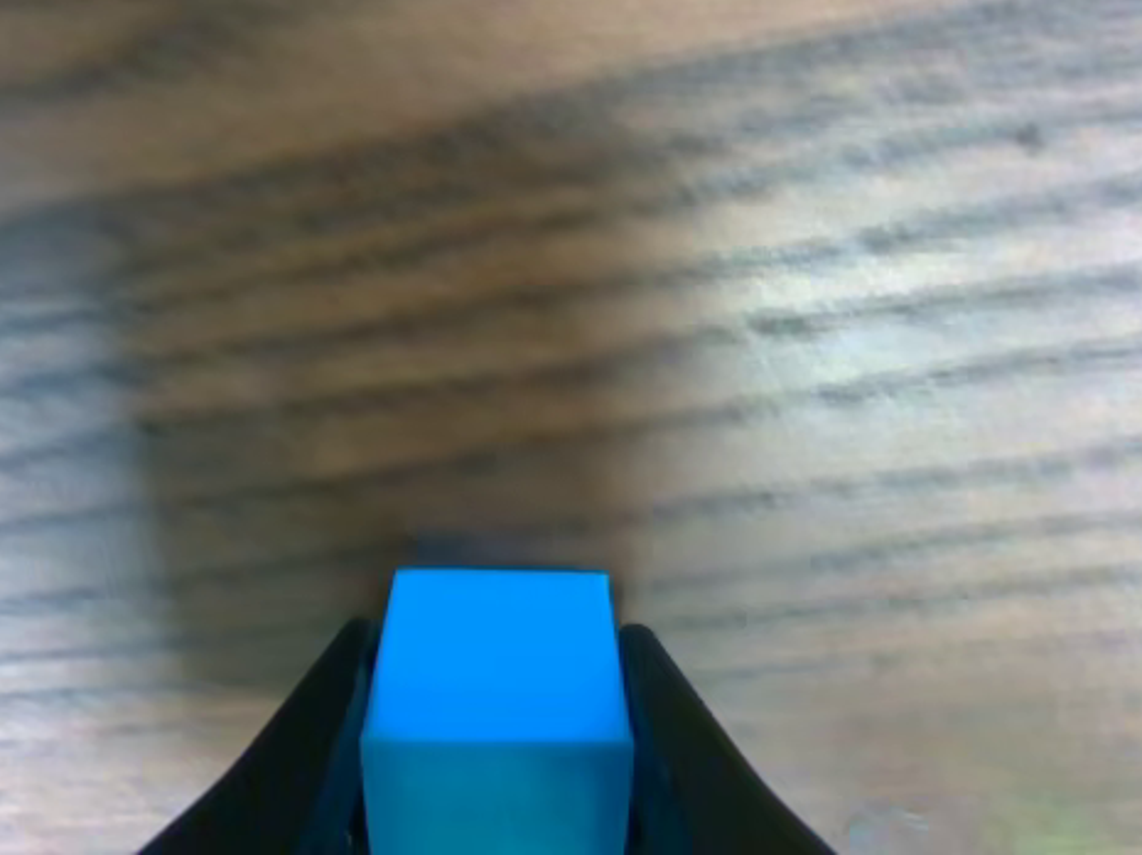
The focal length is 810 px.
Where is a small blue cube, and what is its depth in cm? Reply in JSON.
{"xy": [499, 733], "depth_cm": 7.3}
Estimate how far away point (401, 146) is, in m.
0.076
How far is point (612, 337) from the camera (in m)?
0.084
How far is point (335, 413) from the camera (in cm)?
8.8
